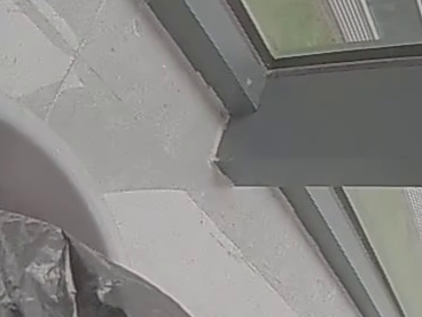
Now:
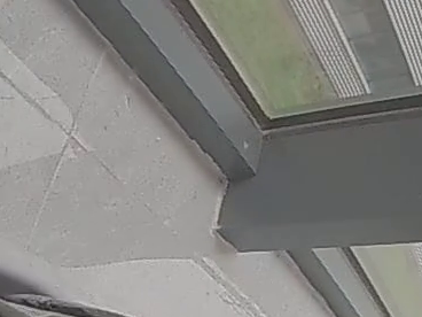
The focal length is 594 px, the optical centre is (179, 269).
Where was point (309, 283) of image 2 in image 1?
[301, 224]
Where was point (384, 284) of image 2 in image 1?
[381, 244]
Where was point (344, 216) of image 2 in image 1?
[344, 157]
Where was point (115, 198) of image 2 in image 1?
[118, 121]
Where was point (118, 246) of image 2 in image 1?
[118, 168]
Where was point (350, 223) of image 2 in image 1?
[349, 164]
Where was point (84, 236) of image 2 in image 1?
[85, 154]
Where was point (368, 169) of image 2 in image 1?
[368, 116]
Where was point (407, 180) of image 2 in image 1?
[405, 130]
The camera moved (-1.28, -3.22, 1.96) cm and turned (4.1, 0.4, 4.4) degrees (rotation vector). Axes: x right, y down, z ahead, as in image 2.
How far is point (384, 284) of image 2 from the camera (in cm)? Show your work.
In image 1: (381, 244)
Lens distortion: too large to triangulate
Depth by eye ≈ 115.3 cm
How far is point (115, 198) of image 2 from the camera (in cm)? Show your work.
In image 1: (118, 121)
Lens distortion: small
With the camera's turn undone = (118, 121) rotated by (-4.1, -0.4, -4.4) degrees = (105, 170)
Disparity in y = 170 - 198 = -28 px
Pixels from centre = 170 - 269 = -99 px
Depth = (focal length × move down - pixels from centre × move ahead) / disparity = (594 × (-3.22) - (-99) × 1.96) / (-28) = (-1912.68 - (-194.04)) / (-28) = -1718.64 / (-28) = 61.4 cm
